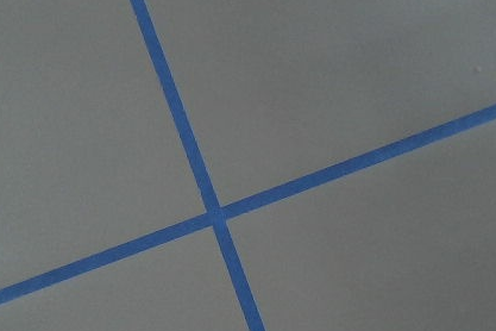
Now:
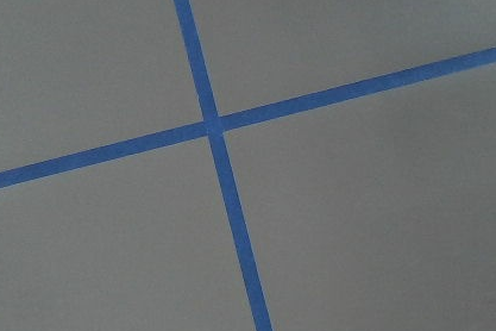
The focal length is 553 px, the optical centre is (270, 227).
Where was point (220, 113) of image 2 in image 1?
[221, 204]
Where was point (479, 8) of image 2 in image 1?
[451, 80]
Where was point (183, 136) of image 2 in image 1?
[190, 228]
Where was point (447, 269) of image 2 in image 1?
[455, 328]
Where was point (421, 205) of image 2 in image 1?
[421, 269]
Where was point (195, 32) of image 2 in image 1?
[192, 133]
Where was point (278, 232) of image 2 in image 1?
[288, 309]
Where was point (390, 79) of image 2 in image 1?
[376, 154]
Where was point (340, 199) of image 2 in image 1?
[343, 271]
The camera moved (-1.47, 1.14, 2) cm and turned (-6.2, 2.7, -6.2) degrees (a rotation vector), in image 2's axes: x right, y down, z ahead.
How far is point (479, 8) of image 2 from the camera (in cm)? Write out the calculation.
Same point in image 1: (451, 80)
Lens distortion: small
Without the rotation = (451, 80) rotated by (6.2, -2.7, 6.2) degrees = (446, 36)
Disparity in x = 446 - 479 = -33 px
Pixels from centre = 446 - 270 = 176 px
Depth = (focal length × move right - pixels from centre × move ahead) / disparity = (553 × (-1.47) - 176 × 2) / (-33) = (-812.91 - 352) / (-33) = -1164.91 / (-33) = 35.3 cm
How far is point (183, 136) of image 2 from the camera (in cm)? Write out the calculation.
Same point in image 1: (190, 228)
Lens distortion: small
Without the rotation = (190, 228) rotated by (6.2, -2.7, 6.2) degrees = (166, 158)
Disparity in y = 158 - 136 = 22 px
Pixels from centre = 158 - 227 = -69 px
Depth = (focal length × move down - pixels from centre × move ahead) / disparity = (553 × 1.14 - (-69) × 2) / 22 = (630.42 - (-138)) / 22 = 768.42 / 22 = 34.9 cm
